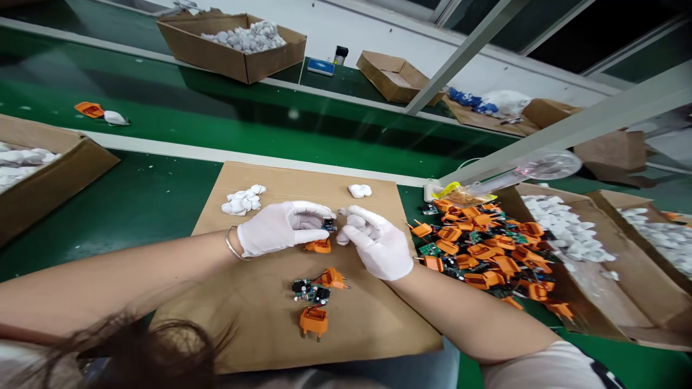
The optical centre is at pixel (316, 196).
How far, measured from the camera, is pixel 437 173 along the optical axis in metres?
0.485

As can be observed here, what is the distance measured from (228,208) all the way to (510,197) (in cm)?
65.7

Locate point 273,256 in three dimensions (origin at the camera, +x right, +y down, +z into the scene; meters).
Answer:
(-0.068, 0.127, 0.272)

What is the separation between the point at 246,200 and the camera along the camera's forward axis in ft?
0.959

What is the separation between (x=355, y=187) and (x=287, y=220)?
0.187 metres

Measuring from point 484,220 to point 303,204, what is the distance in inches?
12.95

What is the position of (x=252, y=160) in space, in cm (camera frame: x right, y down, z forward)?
(-12.9, -9.3, 34.8)

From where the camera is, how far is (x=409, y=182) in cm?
42.9

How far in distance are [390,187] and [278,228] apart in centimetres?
29.9

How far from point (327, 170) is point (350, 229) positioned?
0.186 m

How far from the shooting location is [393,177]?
42.1 cm

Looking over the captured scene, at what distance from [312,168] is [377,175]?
154 millimetres

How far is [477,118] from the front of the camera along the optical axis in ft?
2.607

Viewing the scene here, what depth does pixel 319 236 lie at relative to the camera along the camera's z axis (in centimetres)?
23.0

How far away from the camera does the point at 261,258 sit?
0.870ft

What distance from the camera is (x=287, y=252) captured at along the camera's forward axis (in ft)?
0.910

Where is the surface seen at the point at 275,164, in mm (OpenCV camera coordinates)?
(-84, -85, 352)

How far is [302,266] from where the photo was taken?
0.872 feet

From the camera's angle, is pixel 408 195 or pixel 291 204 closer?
pixel 291 204
